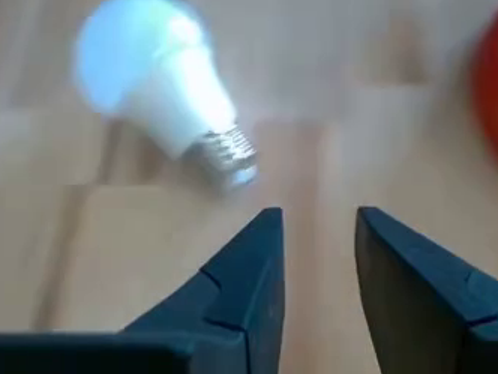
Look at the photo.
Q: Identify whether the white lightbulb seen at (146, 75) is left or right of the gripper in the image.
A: I'm going with left.
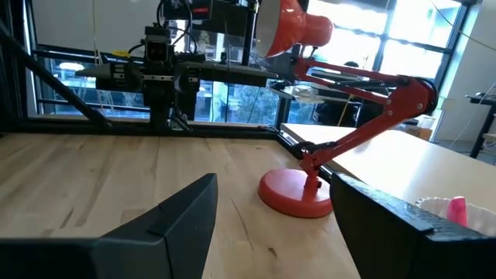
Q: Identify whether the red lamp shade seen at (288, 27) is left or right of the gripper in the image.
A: I'm going with right.
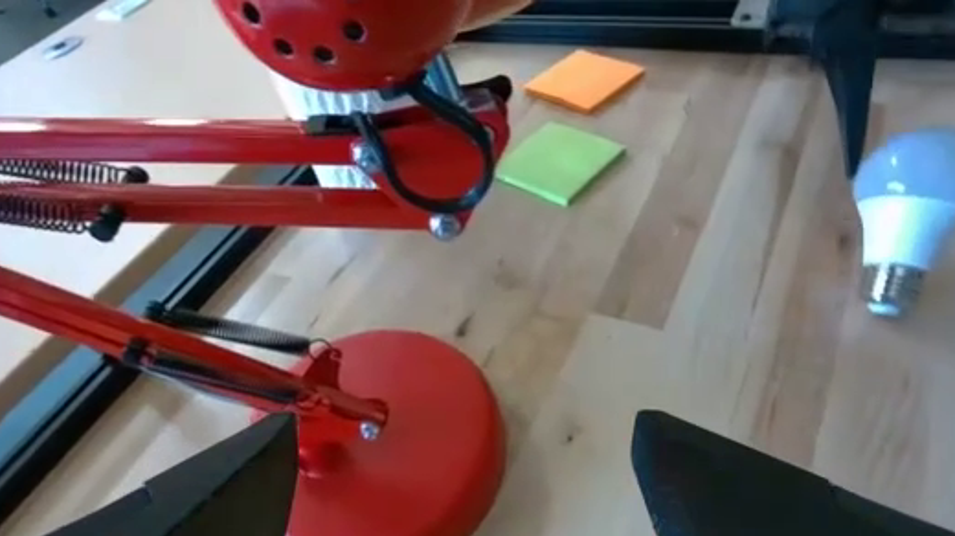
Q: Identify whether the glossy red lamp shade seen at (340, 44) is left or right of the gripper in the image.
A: I'm going with left.
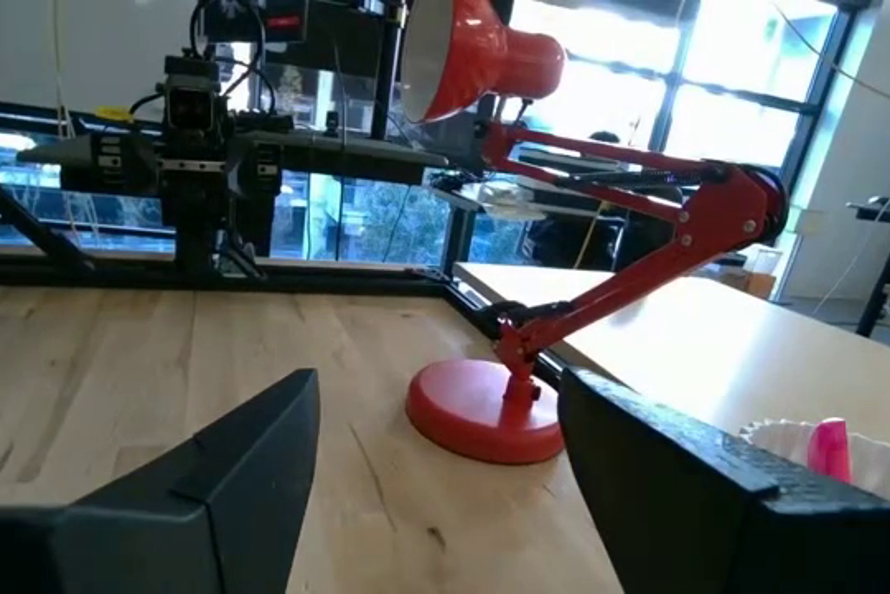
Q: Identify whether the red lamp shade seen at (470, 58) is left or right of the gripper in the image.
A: I'm going with right.
